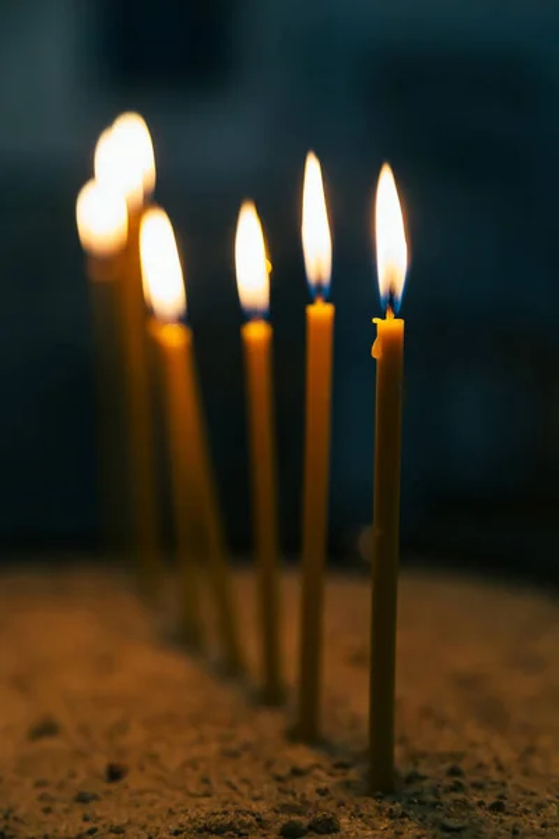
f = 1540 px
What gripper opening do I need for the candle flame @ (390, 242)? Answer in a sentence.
It measures about 0.007 m.

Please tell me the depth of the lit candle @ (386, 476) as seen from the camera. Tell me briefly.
0.358 m from the camera.

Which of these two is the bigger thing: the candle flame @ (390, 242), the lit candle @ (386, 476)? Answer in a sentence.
The lit candle is larger.

